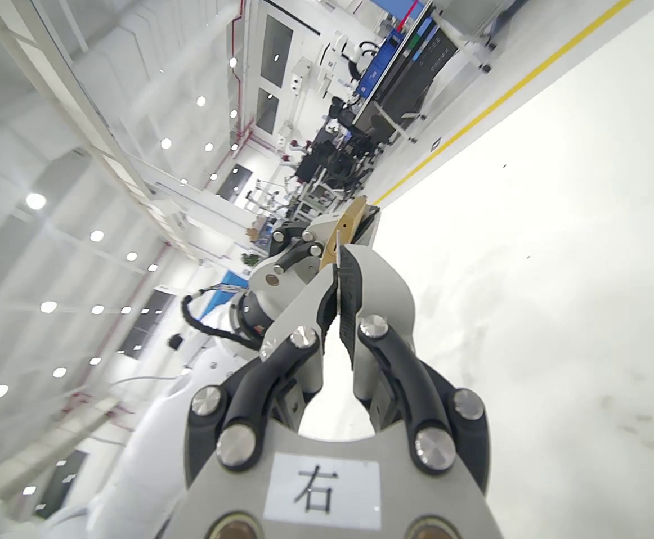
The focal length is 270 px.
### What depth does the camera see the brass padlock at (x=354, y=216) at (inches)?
6.2 inches

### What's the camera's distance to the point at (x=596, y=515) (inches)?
4.9 inches

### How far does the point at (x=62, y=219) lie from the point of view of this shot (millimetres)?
3137 millimetres

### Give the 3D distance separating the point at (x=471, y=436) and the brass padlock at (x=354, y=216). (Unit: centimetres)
12.0 centimetres

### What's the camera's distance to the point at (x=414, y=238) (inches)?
17.1 inches

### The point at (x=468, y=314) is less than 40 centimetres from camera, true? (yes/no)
yes

